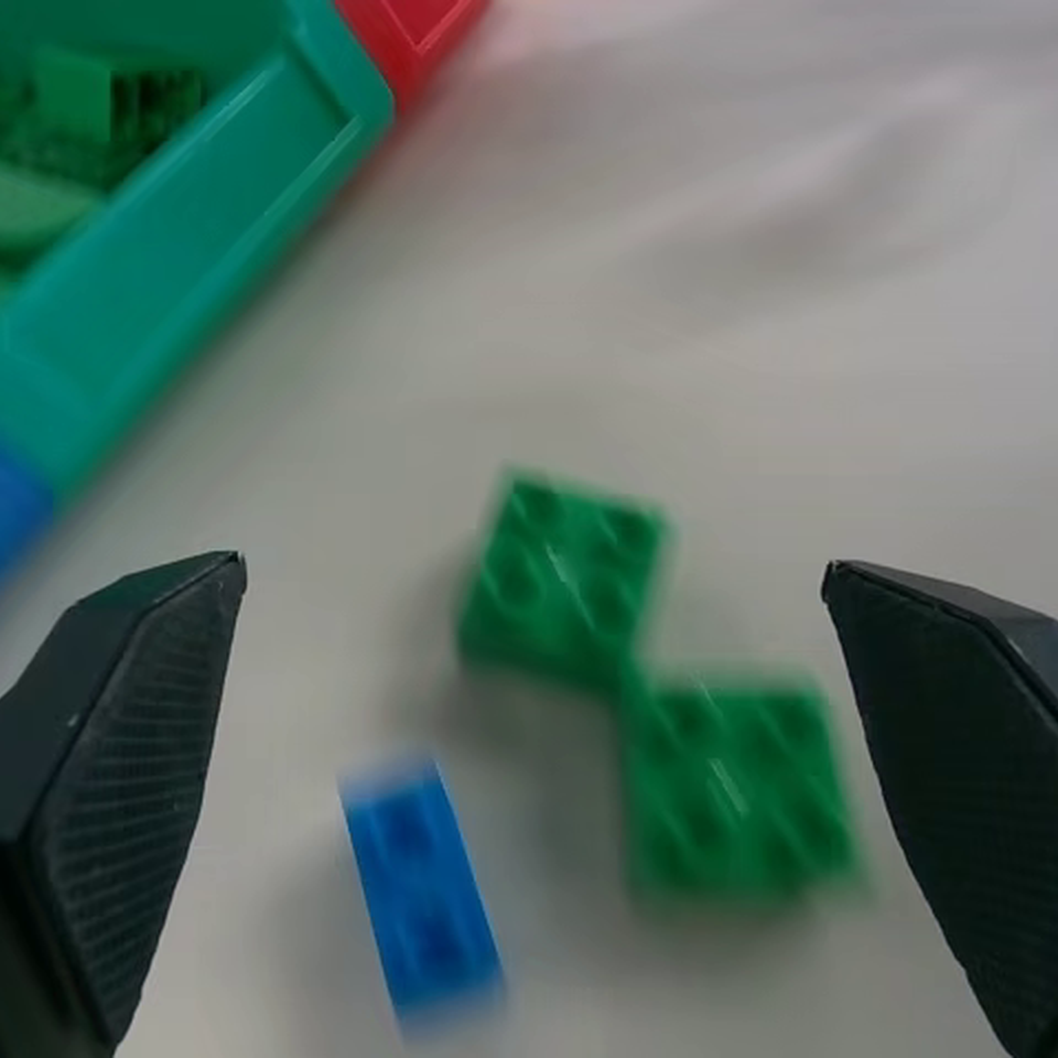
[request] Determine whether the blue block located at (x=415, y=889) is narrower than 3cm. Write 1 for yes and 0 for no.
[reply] 1
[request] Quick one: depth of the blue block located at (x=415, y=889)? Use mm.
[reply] 127mm.
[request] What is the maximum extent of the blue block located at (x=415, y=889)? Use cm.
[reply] 3.6cm.
